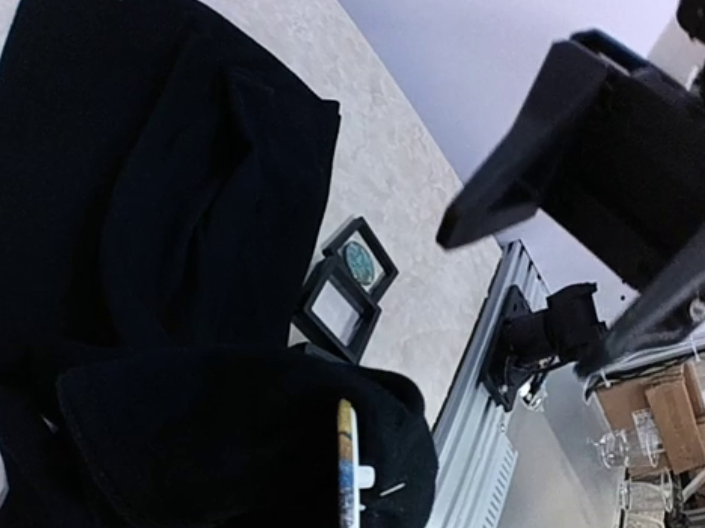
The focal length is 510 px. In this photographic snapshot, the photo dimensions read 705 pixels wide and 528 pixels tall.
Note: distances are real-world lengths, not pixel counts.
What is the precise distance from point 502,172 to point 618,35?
0.611 metres

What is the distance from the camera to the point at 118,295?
0.277 meters

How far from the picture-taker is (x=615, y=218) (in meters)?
0.169

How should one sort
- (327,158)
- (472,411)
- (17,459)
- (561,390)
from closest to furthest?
(17,459), (327,158), (472,411), (561,390)

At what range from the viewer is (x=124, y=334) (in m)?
0.268

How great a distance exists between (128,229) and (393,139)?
394 millimetres

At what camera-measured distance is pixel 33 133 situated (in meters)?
0.290

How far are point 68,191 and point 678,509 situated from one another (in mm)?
1891

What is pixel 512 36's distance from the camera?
2.100 ft

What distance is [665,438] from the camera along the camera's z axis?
0.847m

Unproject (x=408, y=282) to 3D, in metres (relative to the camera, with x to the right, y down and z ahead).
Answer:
(0.059, 0.019, 0.548)

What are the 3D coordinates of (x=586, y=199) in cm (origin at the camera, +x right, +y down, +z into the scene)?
(8.3, -2.4, 17.5)

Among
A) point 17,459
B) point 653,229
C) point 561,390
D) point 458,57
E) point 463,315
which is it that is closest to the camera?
point 653,229

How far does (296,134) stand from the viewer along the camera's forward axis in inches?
18.40

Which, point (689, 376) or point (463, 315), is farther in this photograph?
point (689, 376)

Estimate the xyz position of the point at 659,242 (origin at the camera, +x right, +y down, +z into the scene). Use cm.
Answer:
(10.4, -0.8, 15.9)

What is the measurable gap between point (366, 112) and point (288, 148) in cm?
18.7

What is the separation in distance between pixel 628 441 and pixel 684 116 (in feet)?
3.124

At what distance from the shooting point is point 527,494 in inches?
23.22

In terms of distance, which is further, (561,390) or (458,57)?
(561,390)

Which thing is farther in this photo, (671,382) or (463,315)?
(671,382)

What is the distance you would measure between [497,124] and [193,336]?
21.70 inches

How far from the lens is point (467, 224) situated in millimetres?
129
